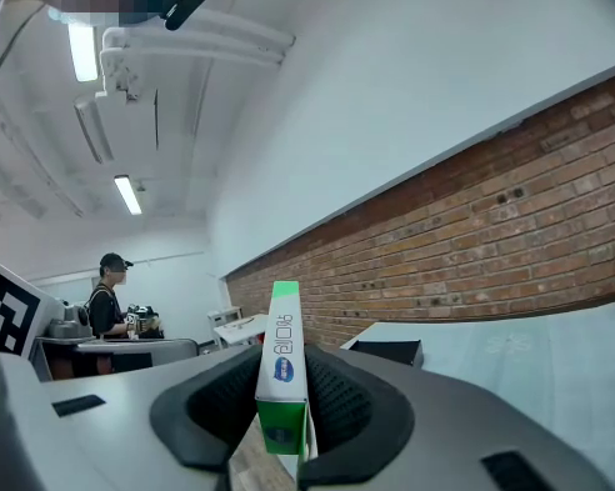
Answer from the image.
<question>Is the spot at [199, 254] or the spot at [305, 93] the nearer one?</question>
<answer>spot at [305, 93]</answer>
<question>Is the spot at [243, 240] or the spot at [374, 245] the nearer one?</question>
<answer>spot at [374, 245]</answer>
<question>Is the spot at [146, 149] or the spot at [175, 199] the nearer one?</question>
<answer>spot at [146, 149]</answer>
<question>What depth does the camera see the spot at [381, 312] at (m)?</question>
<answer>1.01</answer>
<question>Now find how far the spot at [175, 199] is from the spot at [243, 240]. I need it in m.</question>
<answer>2.22</answer>
